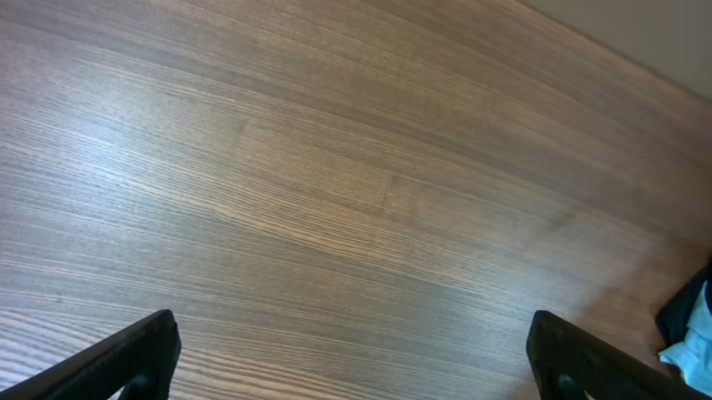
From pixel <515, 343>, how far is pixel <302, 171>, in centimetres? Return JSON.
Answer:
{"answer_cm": 31.6}
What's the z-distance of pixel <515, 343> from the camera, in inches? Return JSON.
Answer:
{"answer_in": 16.5}
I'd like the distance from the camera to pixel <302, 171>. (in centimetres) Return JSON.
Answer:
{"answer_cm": 37.0}
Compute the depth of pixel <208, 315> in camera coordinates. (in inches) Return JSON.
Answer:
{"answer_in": 13.2}
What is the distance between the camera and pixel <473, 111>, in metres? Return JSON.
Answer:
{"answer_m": 0.432}
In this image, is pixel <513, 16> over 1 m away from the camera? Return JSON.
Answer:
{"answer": false}
